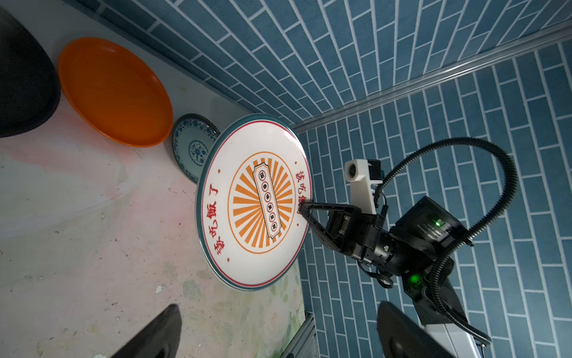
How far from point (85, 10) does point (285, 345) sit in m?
0.841

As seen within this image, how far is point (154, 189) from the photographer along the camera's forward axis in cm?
34.9

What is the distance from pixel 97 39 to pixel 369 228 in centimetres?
45.4

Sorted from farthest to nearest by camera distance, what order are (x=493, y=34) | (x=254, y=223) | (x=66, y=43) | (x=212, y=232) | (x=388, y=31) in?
(x=493, y=34), (x=388, y=31), (x=66, y=43), (x=254, y=223), (x=212, y=232)

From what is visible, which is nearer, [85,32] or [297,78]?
[85,32]

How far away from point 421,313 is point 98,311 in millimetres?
437

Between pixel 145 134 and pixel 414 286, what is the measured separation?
0.476 meters

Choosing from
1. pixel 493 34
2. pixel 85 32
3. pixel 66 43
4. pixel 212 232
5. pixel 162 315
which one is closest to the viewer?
pixel 162 315

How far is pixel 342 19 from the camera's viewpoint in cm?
39.7

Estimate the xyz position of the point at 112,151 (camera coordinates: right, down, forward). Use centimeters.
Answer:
(-25.1, -6.2, 30.2)

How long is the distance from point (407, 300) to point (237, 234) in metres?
0.725

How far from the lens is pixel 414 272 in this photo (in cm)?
29.2

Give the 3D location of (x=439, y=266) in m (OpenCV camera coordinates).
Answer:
(0.210, 0.086, 0.260)

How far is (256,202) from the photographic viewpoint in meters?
0.216

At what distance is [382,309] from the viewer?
88 millimetres

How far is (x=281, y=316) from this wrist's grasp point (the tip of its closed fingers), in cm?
61.9

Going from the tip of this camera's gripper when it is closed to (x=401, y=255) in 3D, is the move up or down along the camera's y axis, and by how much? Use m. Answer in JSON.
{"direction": "down", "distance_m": 0.031}

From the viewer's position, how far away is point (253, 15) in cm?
36.2

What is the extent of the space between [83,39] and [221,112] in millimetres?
272

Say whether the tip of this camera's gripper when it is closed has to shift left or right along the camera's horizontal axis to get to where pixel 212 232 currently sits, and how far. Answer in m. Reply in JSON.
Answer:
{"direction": "left", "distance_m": 0.056}

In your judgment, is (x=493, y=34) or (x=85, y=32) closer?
(x=85, y=32)

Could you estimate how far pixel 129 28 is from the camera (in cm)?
35.6

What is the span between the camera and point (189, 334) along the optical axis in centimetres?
36.5

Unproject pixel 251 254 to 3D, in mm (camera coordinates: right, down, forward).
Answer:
(-30, 60, 217)

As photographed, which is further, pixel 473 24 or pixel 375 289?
pixel 375 289

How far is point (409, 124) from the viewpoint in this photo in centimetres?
67.0

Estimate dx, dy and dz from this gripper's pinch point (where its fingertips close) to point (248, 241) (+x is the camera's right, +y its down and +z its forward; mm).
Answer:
(-31, -5, 119)
